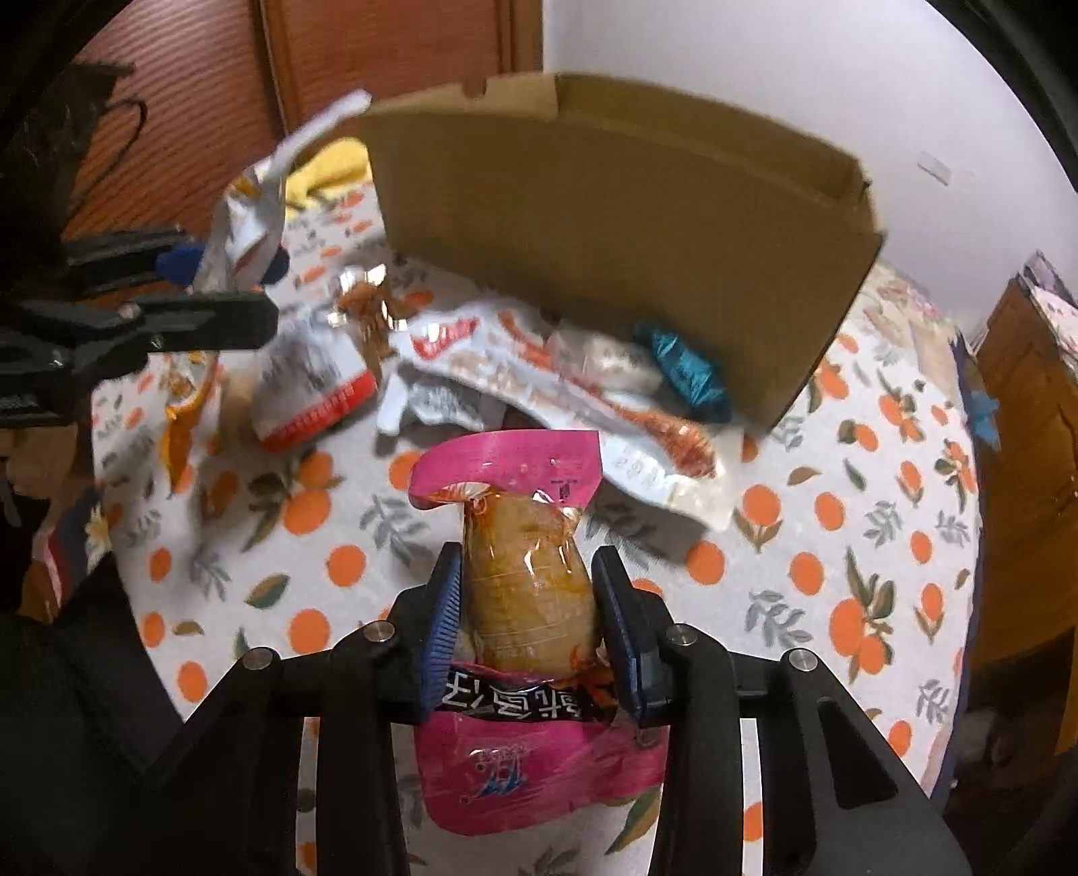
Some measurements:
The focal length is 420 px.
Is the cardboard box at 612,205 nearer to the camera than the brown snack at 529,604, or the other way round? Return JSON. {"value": "brown snack"}
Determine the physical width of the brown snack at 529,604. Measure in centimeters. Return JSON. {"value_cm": 3.0}
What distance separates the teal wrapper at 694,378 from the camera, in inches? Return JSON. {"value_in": 7.1}
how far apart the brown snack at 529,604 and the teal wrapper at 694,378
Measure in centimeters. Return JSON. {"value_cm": 13.7}
